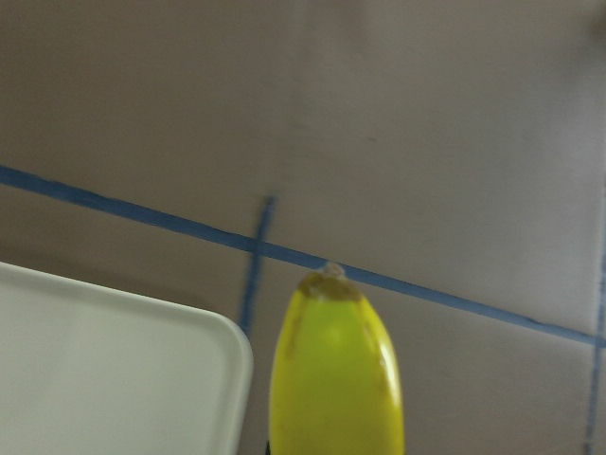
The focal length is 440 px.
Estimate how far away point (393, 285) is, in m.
0.359
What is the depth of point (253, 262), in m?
0.310
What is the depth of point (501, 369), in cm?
40.5
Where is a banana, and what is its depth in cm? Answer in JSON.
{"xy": [335, 392], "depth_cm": 10.6}
